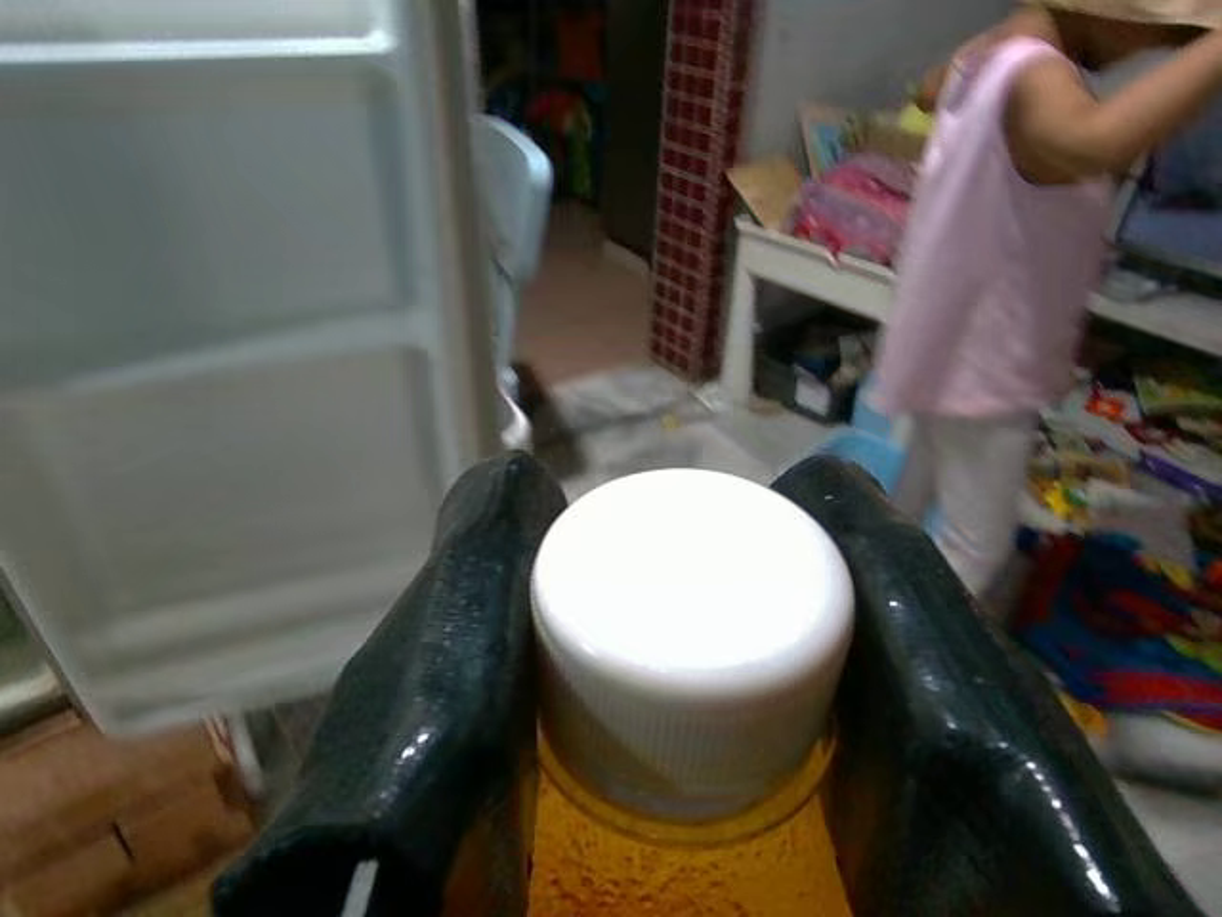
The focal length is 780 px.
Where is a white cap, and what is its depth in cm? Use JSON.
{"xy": [694, 597], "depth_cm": 6.5}
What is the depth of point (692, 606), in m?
0.064
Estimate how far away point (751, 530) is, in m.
0.072
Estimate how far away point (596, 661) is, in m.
0.061
